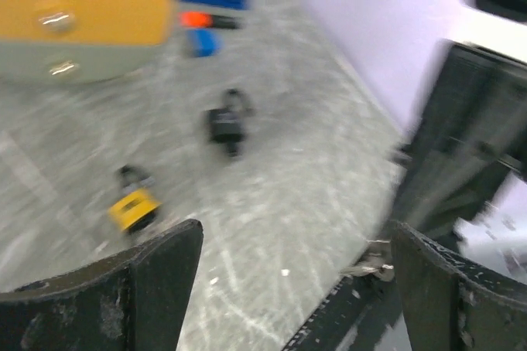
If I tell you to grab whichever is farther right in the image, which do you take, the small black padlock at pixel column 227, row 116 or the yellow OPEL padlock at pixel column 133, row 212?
the small black padlock
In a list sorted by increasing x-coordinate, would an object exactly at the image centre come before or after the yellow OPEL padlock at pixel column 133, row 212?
after
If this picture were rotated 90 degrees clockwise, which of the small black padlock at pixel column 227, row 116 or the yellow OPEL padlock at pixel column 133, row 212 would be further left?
the yellow OPEL padlock
